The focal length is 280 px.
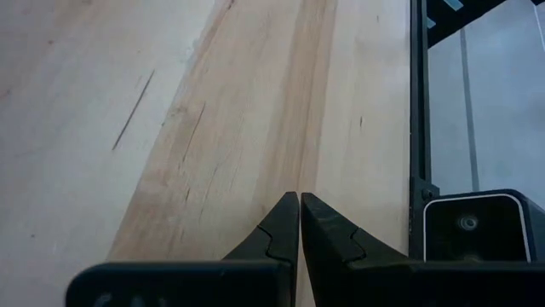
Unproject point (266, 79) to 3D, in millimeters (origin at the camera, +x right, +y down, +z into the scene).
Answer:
(-4, -38, 140)

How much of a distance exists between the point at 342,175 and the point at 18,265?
13.0 centimetres

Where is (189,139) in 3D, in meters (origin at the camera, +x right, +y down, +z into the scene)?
(-0.034, -0.007, 0.111)

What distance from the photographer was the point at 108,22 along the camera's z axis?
107mm

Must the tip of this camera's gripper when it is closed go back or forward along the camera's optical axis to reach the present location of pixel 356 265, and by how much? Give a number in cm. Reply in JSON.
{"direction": "back", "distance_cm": 5.5}

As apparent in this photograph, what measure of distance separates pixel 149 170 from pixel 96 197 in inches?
0.73

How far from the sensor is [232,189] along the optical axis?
0.378ft

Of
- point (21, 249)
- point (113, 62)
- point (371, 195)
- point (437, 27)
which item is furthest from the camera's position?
point (437, 27)

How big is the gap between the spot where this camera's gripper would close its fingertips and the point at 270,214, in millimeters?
29

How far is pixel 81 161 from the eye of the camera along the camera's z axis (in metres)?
0.091

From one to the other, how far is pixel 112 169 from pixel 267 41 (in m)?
0.099

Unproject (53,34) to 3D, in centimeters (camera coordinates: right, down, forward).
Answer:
(-7.8, -4.3, 9.6)

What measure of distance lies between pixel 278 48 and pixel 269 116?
0.042 metres

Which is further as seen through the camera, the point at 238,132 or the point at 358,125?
the point at 358,125

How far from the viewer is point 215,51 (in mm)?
129

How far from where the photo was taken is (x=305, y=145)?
0.459 feet

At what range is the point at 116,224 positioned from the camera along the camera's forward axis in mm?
91

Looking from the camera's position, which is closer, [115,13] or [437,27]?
[115,13]

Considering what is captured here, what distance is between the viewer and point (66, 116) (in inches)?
3.63

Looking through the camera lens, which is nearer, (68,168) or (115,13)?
(68,168)

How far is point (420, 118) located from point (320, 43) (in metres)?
0.090

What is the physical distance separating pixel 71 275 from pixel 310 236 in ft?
0.241

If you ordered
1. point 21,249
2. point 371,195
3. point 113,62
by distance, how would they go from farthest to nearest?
point 371,195
point 113,62
point 21,249

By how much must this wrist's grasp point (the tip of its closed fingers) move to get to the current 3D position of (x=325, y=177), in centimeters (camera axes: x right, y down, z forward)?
(1.6, -0.8, 3.1)

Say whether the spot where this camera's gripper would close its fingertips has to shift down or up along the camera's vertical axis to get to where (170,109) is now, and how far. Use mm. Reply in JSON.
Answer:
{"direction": "up", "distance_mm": 38}

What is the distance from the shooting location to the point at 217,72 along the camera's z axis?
0.126 m

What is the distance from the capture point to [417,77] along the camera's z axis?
0.681 feet
